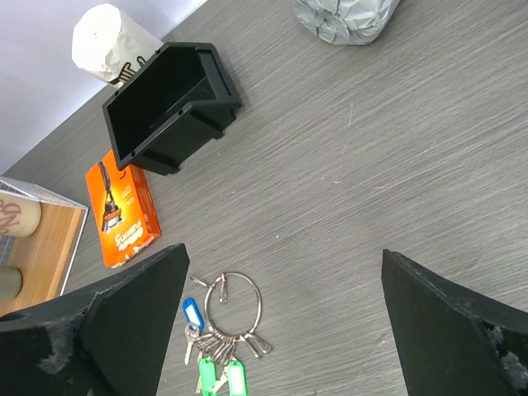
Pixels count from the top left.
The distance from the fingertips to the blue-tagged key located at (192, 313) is 34.9 cm.
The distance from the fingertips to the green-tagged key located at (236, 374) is 31.5 cm.
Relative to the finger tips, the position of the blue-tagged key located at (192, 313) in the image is lower.
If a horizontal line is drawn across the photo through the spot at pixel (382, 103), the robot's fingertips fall below it.
